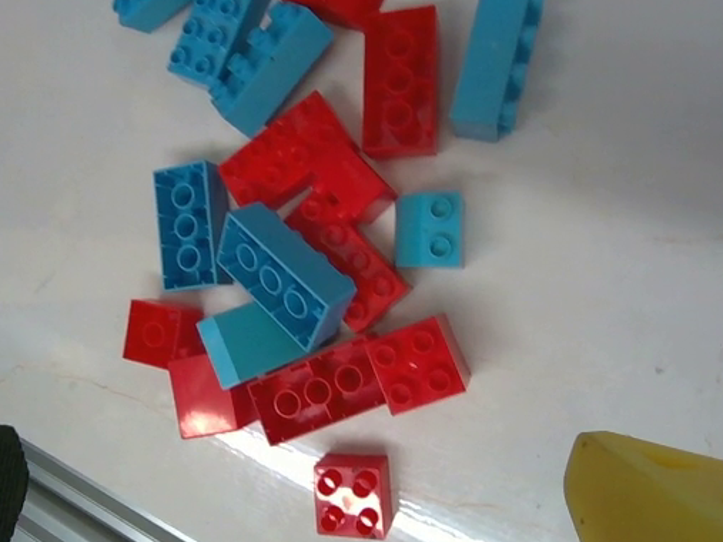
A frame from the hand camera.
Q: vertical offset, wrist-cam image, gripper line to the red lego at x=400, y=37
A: Up 4.7 cm.
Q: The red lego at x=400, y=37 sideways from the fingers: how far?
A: Right 4.8 cm.
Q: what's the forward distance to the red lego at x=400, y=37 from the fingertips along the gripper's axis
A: Roughly 20.0 cm.
